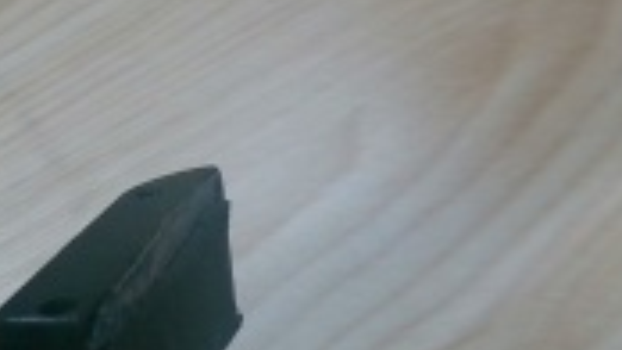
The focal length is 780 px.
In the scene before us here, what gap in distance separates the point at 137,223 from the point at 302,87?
0.125 meters

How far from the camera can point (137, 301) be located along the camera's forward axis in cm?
8.1

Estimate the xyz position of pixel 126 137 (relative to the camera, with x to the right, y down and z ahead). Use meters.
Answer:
(-0.046, -0.009, 0.214)

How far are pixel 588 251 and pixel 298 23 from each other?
102mm

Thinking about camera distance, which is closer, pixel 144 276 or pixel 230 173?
pixel 144 276

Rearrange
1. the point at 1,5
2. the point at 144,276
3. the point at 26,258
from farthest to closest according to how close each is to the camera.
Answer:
the point at 1,5 → the point at 26,258 → the point at 144,276

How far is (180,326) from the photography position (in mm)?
91

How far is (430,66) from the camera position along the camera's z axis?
212 millimetres

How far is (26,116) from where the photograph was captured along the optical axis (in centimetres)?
22.1

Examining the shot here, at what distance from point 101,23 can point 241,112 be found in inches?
2.00

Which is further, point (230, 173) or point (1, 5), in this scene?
point (1, 5)

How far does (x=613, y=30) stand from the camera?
21.0cm

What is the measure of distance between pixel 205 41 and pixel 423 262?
89 millimetres

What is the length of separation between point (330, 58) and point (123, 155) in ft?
0.196

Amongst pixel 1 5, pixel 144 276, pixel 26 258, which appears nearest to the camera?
pixel 144 276

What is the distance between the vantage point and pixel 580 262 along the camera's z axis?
0.180m

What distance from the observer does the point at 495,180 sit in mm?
194

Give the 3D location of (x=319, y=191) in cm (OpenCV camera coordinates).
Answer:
(0.3, 0.4, 19.9)

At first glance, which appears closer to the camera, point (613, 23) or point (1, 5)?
point (613, 23)

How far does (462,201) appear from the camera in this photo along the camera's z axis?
19.2cm

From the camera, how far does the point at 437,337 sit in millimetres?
177

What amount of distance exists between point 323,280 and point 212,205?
0.089 m

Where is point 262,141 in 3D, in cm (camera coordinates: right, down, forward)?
(-1.2, -0.9, 20.8)
